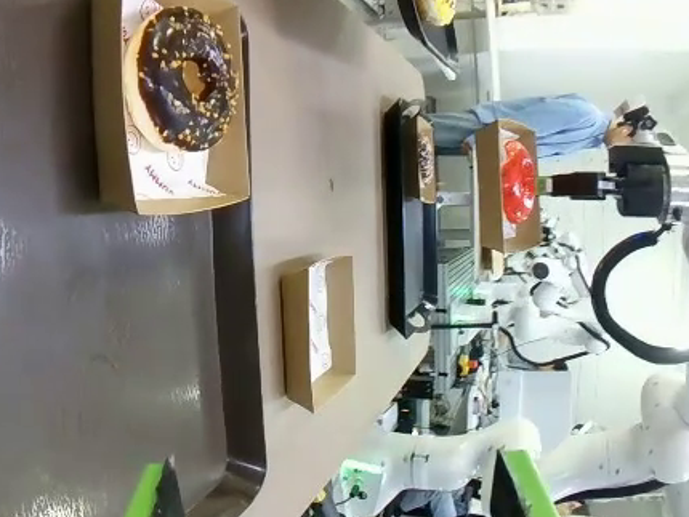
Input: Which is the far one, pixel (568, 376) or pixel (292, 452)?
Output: Pixel (568, 376) is farther.
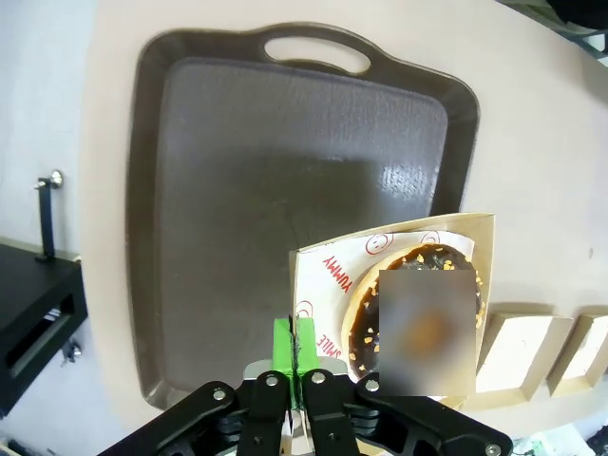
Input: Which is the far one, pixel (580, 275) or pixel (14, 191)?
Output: Pixel (14, 191) is farther.
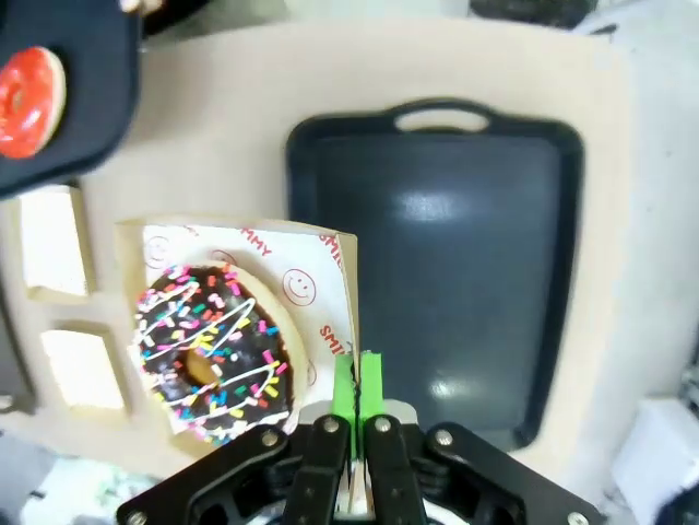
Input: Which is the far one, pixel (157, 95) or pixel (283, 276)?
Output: Pixel (157, 95) is farther.
